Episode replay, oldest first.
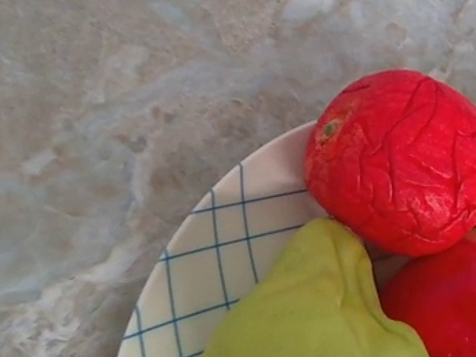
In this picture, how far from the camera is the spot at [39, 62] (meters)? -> 0.18 m.
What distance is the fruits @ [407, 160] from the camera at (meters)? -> 0.16 m.
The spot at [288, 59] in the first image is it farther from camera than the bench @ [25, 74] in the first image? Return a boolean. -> True
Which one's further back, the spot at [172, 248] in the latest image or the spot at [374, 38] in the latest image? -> The spot at [374, 38] in the latest image.
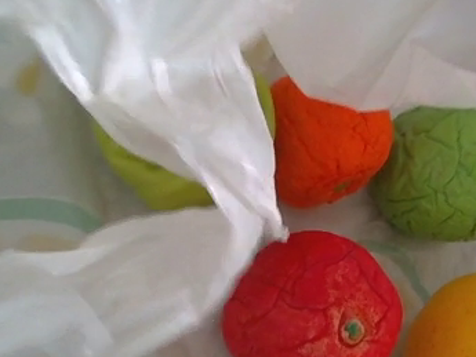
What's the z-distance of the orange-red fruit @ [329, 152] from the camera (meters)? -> 0.21 m.
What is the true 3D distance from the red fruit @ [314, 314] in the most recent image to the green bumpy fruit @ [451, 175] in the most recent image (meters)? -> 0.10 m.
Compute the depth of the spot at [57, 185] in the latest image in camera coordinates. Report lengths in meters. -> 0.21 m.
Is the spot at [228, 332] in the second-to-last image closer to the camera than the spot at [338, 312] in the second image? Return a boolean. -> True
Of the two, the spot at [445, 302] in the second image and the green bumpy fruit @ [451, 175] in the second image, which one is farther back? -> The green bumpy fruit @ [451, 175] in the second image.
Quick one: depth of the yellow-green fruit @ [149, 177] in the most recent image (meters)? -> 0.19 m.
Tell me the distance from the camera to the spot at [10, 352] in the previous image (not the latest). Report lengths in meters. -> 0.16 m.
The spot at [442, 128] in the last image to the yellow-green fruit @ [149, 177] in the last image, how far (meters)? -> 0.12 m.
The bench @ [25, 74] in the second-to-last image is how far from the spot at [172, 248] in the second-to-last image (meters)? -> 0.07 m.
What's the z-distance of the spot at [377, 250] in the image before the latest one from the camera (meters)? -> 0.19 m.
